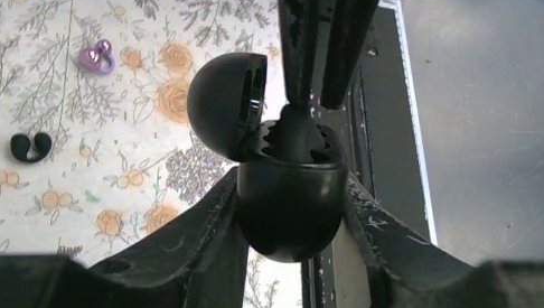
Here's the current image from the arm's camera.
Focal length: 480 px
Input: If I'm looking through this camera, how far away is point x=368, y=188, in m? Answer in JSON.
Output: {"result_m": 0.459}
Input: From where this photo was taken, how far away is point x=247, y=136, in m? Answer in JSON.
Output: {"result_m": 0.105}
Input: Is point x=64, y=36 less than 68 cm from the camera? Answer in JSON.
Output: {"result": true}
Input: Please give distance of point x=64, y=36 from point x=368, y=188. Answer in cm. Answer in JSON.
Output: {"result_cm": 30.0}
